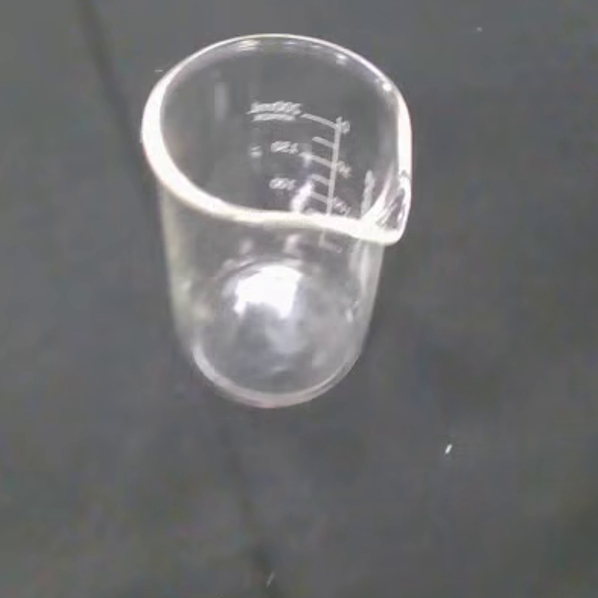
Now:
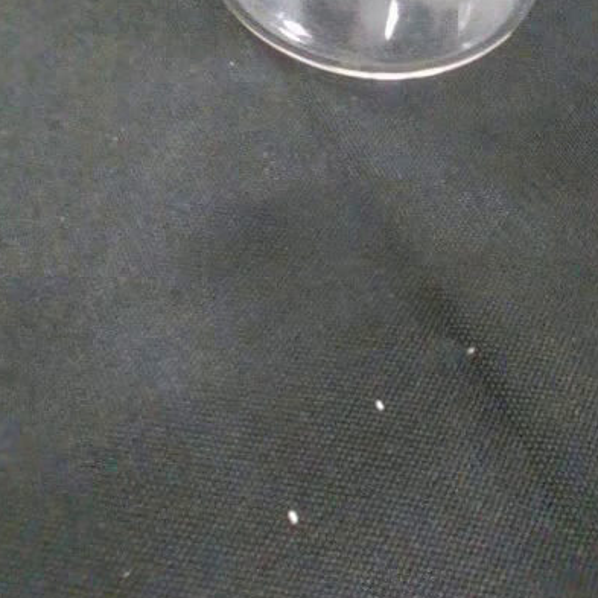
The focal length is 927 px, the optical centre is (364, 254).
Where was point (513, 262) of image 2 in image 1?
[309, 523]
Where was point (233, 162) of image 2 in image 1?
[166, 444]
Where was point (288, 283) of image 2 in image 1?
[181, 525]
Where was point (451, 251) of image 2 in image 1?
[276, 513]
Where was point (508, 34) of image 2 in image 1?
[343, 370]
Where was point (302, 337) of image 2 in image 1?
[183, 558]
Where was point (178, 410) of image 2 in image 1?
[110, 593]
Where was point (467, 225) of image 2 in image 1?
[289, 497]
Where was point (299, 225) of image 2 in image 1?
[194, 489]
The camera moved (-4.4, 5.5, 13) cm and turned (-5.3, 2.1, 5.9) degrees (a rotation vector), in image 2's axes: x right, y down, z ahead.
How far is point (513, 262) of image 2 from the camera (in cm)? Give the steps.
In image 1: (309, 523)
Lens distortion: small
Without the rotation = (309, 523) rotated by (5.3, -2.1, -5.9) degrees = (300, 439)
Shift in x = 300 - 513 = -213 px
Pixels from centre = 300 - 364 = -64 px
Depth = (focal length * move right - pixels from centre * move ahead) / shift = (927 * (-4.4) - (-64) * 13) / (-213) = (-4078.8 - (-832)) / (-213) = -3246.8 / (-213) = 15.2 cm
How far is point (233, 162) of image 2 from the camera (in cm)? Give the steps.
In image 1: (166, 444)
Lens distortion: small
Without the rotation = (166, 444) rotated by (5.3, -2.1, -5.9) degrees = (150, 378)
Shift in y = 378 - 162 = 216 px
Pixels from centre = 378 - 254 = 124 px
Depth = (focal length * move down - pixels from centre * move ahead) / shift = (927 * 5.5 - 124 * 13) / 216 = (5098.5 - 1612) / 216 = 3486.5 / 216 = 16.1 cm
